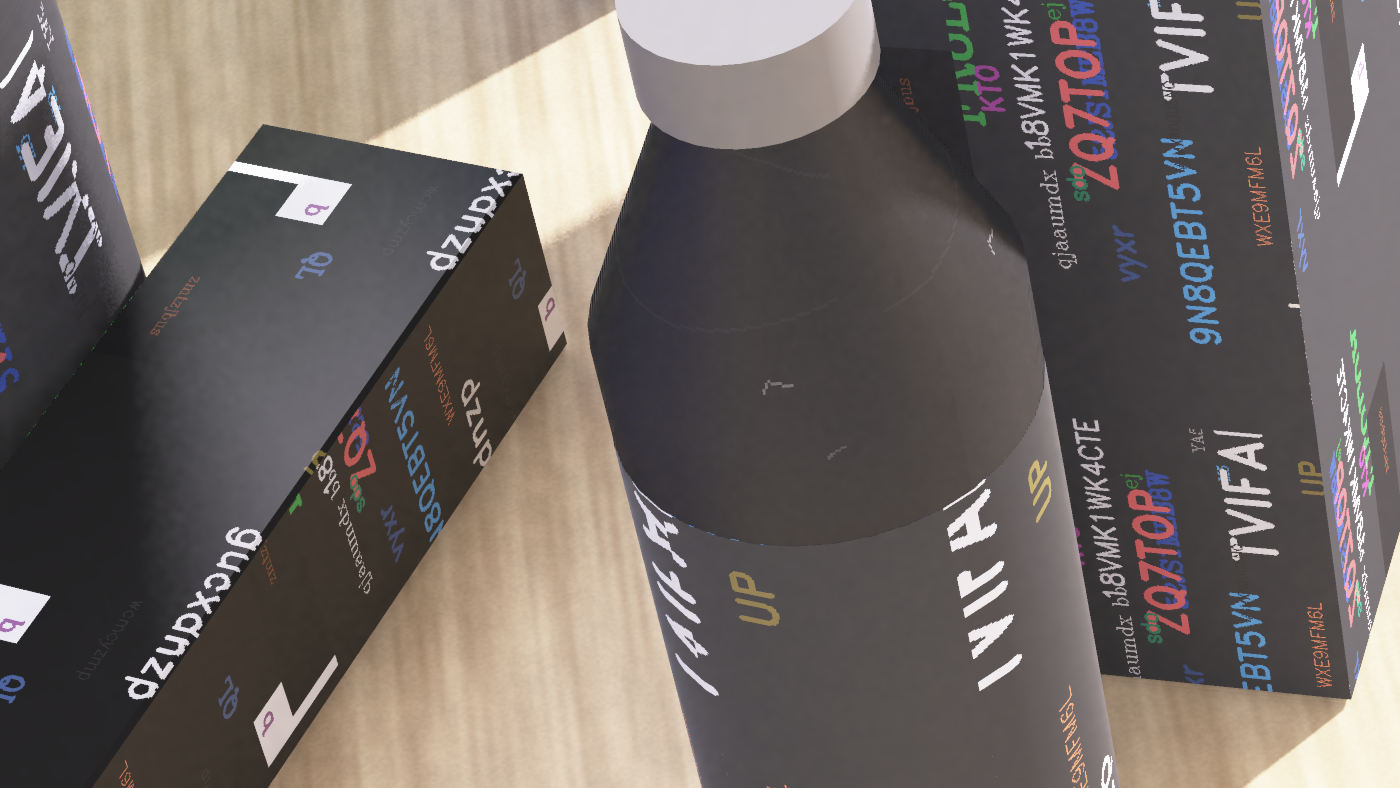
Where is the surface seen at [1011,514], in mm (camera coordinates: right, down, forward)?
(39, 15, 663)

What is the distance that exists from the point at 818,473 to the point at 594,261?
0.211 m

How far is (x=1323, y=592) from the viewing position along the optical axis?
73.7 cm

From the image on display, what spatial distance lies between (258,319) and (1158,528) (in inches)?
5.74

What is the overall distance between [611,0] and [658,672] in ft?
0.526

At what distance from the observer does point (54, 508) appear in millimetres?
773

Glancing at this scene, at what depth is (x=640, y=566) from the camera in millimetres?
797

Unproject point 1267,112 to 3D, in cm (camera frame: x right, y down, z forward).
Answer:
(7.3, -3.6, 67.8)

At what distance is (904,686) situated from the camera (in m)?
0.670

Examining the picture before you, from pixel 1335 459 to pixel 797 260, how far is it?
0.408 ft

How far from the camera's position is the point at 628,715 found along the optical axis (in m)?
0.775

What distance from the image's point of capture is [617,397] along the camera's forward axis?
654 mm

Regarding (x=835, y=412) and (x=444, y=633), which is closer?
(x=835, y=412)

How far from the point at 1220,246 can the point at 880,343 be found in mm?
76

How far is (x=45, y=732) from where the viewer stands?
0.740 meters

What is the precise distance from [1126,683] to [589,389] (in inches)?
4.37

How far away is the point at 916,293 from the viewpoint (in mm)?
639

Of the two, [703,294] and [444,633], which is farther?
[444,633]

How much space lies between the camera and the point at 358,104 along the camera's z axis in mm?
890

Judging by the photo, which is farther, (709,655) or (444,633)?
(444,633)

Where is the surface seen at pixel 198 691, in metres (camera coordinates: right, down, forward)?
(-0.071, 0.042, 0.752)
